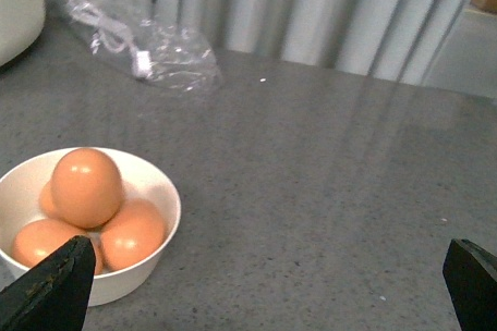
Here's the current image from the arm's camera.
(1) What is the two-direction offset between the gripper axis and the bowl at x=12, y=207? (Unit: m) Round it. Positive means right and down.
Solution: [-0.15, 0.10]
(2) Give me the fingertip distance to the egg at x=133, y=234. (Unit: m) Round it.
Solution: 0.18
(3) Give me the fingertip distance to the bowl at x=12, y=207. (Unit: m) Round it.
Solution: 0.23
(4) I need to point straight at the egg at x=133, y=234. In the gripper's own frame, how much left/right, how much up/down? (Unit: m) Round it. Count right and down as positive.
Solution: [-0.06, 0.11]
